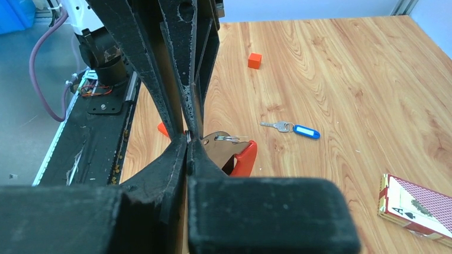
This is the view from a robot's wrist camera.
Q: Are my fingertips within 900mm of the playing-card box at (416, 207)? Write 1 for yes and 0 for no.
A: 1
Q: whats the distance gripper tips -> the oblong blue plastic tag
[millimetres] Just the number.
A: 368
